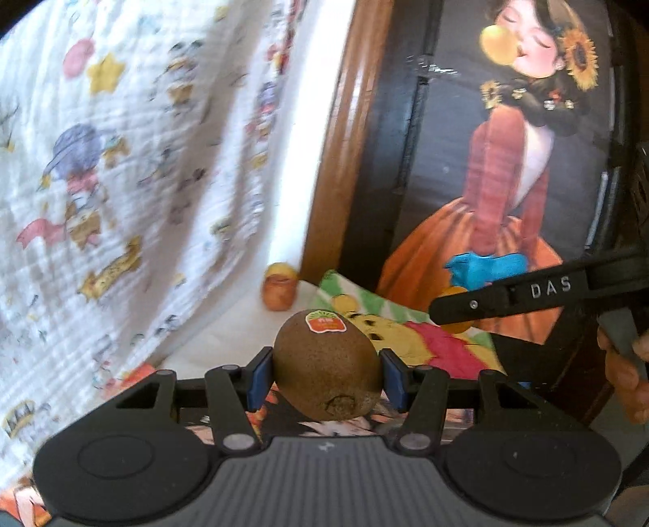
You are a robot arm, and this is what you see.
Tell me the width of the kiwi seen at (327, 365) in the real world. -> 4.9 cm
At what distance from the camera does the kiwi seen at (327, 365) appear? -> 12.1 cm
